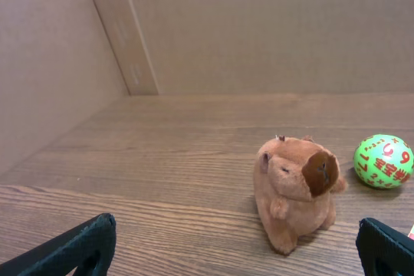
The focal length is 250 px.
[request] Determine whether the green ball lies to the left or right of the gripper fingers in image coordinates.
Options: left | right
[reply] right
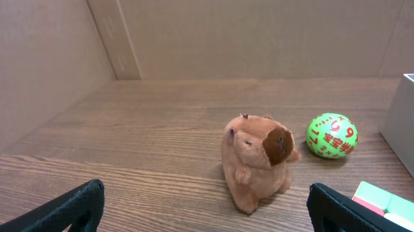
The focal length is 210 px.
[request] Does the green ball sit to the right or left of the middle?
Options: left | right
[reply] right
